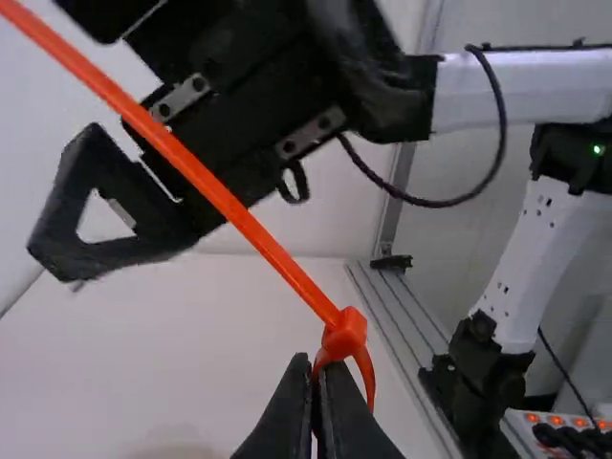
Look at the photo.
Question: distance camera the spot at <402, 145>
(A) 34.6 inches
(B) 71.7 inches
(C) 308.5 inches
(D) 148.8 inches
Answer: (A) 34.6 inches

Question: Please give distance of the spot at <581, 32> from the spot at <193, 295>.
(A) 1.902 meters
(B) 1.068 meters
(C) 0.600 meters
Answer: (B) 1.068 meters

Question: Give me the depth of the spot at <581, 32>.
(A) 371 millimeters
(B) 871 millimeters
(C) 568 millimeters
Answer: (B) 871 millimeters

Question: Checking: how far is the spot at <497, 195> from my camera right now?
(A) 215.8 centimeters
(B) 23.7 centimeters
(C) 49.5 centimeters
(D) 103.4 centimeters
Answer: (D) 103.4 centimeters

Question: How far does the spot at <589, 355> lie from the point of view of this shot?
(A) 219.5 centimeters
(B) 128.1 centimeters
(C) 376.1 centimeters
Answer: (B) 128.1 centimeters

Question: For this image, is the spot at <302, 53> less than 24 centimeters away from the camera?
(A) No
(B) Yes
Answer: (B) Yes

